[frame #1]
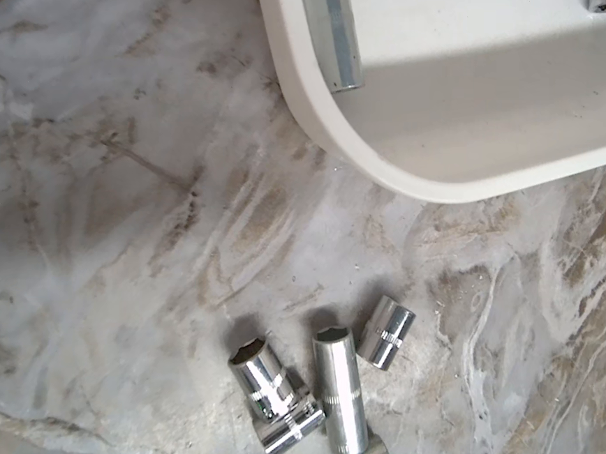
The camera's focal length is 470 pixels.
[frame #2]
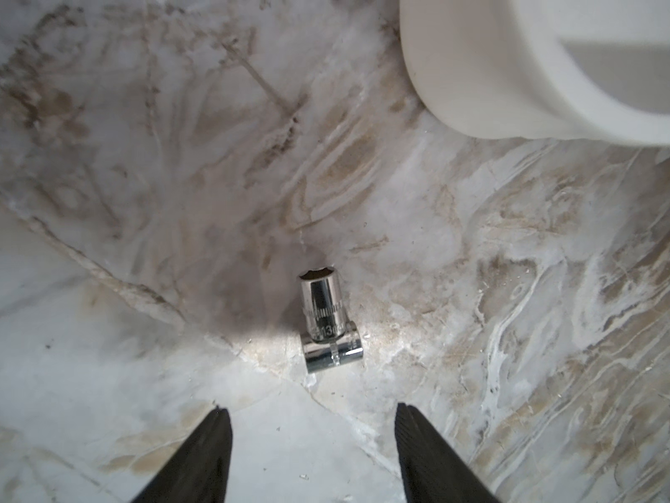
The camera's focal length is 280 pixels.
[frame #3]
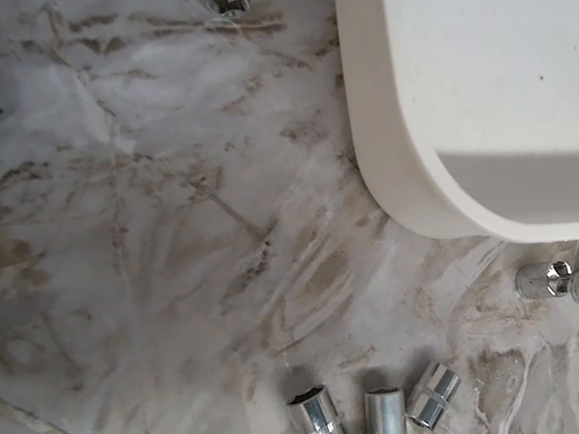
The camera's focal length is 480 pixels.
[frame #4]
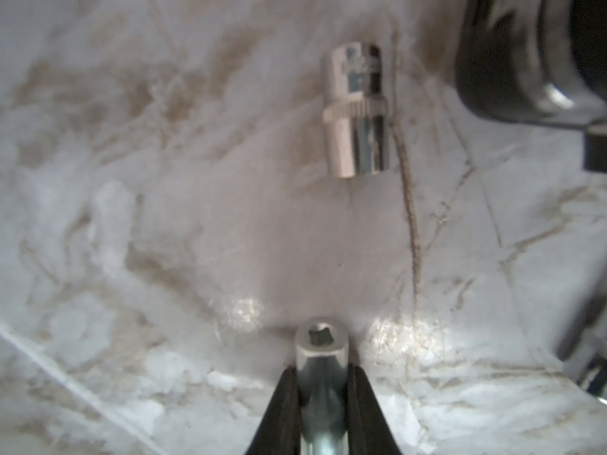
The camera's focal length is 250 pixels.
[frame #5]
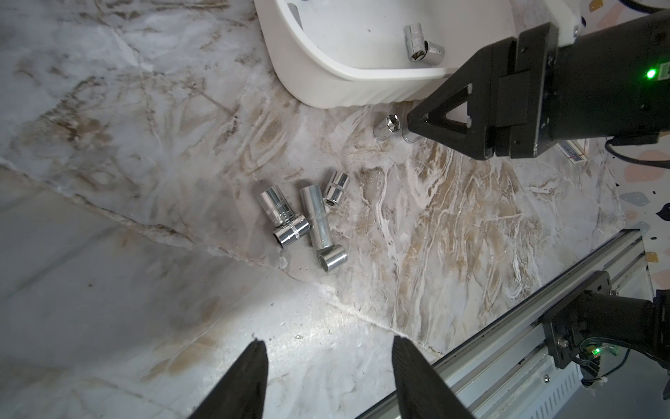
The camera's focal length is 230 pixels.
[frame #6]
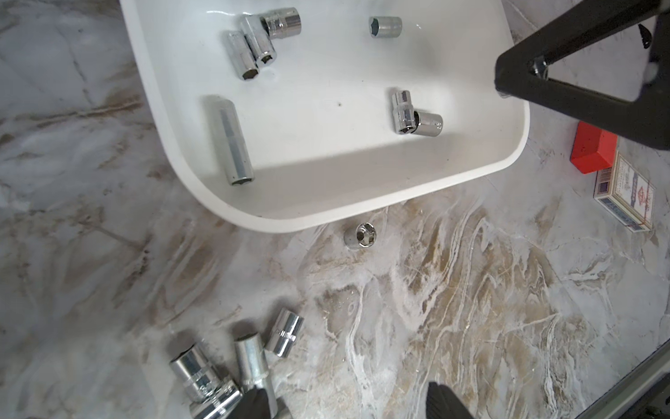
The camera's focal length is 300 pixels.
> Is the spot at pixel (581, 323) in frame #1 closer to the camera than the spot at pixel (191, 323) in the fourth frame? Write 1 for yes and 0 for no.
0
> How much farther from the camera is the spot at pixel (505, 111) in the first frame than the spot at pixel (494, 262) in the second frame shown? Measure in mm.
59 mm
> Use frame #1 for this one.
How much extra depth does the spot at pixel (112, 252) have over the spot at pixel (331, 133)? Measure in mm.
50 mm
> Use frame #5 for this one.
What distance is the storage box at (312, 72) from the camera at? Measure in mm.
151 mm
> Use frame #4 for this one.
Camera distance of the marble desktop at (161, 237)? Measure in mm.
84 mm
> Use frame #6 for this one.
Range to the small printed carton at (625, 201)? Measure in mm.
334 mm
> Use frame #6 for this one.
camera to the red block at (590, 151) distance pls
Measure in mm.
321 mm
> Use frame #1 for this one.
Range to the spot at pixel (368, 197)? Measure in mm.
195 mm
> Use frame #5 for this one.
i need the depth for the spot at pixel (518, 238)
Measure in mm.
310 mm
